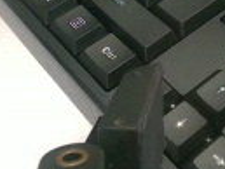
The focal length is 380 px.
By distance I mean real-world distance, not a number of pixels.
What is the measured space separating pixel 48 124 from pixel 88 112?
0.02 m

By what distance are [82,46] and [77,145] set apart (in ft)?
0.30

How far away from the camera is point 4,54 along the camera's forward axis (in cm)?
19.3

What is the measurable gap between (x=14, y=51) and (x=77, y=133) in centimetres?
5.8

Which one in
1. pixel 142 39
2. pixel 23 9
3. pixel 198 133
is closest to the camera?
pixel 198 133

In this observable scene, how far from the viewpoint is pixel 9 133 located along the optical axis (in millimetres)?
165

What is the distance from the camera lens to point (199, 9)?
0.516 feet

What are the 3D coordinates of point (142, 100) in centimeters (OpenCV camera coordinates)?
(0.7, 0.3, 8.3)

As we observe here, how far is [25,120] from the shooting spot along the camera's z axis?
0.550ft

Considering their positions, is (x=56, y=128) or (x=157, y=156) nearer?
(x=157, y=156)

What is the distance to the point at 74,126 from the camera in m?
0.16

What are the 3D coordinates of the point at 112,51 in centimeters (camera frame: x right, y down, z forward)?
(0.1, -1.3, 15.4)

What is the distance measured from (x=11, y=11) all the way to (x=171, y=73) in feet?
0.33

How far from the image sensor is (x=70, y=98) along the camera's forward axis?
0.555ft

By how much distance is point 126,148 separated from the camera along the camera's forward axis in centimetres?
7.4

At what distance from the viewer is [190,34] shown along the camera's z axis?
0.510 ft

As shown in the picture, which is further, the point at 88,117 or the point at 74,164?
the point at 88,117

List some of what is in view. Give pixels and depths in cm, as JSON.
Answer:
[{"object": "arrow keys", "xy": [220, 161], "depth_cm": 11.9}]
